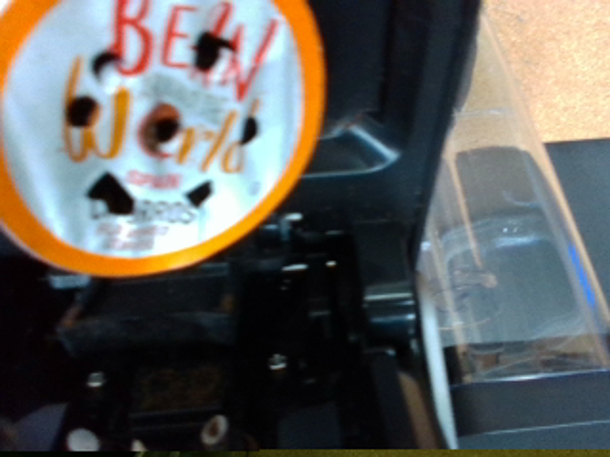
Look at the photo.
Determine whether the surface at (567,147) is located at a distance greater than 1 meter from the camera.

no

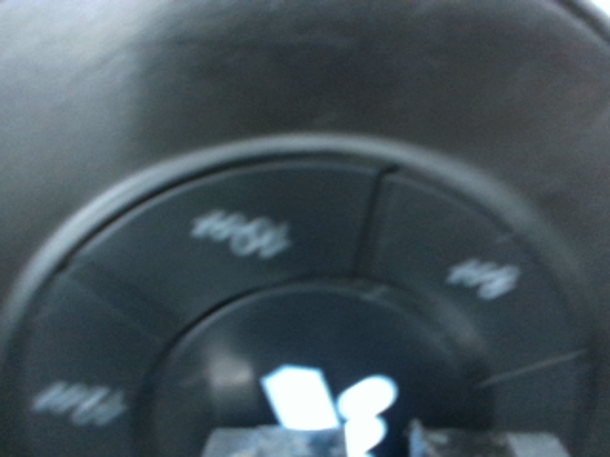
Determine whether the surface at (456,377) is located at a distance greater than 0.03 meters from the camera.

yes

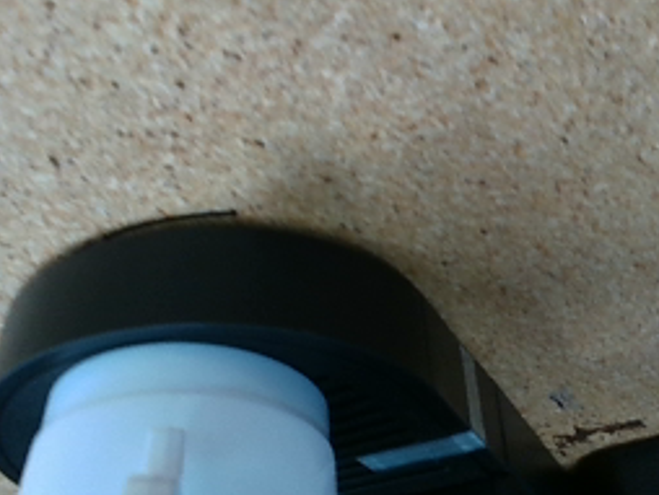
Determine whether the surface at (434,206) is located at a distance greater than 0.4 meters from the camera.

no

